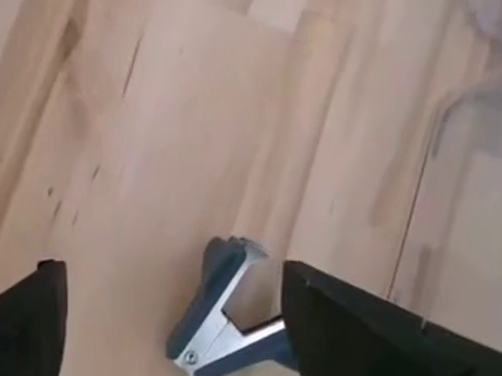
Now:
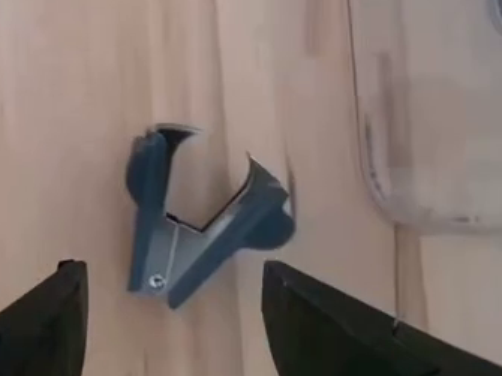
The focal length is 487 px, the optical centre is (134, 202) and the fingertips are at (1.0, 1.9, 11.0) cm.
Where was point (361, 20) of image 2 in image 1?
[420, 213]
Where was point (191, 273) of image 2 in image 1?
[219, 363]
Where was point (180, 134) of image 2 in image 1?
[253, 249]
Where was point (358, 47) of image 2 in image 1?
[411, 232]
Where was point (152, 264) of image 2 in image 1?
[195, 341]
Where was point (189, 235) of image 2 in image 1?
[231, 332]
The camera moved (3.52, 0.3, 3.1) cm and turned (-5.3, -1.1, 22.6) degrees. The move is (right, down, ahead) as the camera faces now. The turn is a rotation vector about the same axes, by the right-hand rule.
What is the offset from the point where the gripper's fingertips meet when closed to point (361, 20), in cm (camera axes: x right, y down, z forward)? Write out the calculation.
In image 1: (420, 213)
Lens distortion: small
Corrected for the turn = (420, 213) rotated by (5.3, 1.1, -22.6) degrees = (409, 53)
Shift in x = 409 - 361 = 48 px
Pixels from centre = 409 - 134 = 275 px
Depth = (focal length * move right - pixels from centre * move ahead) / shift = (487 * 3.52 - 275 * 3.1) / 48 = (1714.24 - 852.5) / 48 = 861.74 / 48 = 18.0 cm
Right of the camera ≈ 8.5 cm
Down from the camera ≈ -6.8 cm
Offset = (right, down, depth) - fingertips = (8.5, -6.8, 18.0) - (1.0, 1.9, 11.0) = (7.5, -8.7, 7.0) cm
Would closing now pinch that exact spot? no
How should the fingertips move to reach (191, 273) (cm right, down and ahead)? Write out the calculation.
In image 1: (219, 363)
Lens distortion: small
Corrected for the turn = (219, 363) rotated by (5.3, 1.1, -22.6) degrees = (272, 271)
Shift in x = 272 - 191 = 81 px
Pixels from centre = 272 - 134 = 138 px
Depth = (focal length * move right - pixels from centre * move ahead) / shift = (487 * 3.52 - 138 * 3.1) / 81 = (1714.24 - 427.8) / 81 = 1286.44 / 81 = 15.9 cm
Right of the camera = (x - centre x) * depth / focal length = (191 - 134) * 15.9 / 487 = 1.9 cm
Down from the camera = (y - centre y) * depth / focal length = (273 - 202) * 15.9 / 487 = 2.3 cm
Offset = (right, down, depth) - fingertips = (1.9, 2.3, 15.9) - (1.0, 1.9, 11.0) = (0.9, 0.4, 4.9) cm
Would closing now pinch that exact spot? no
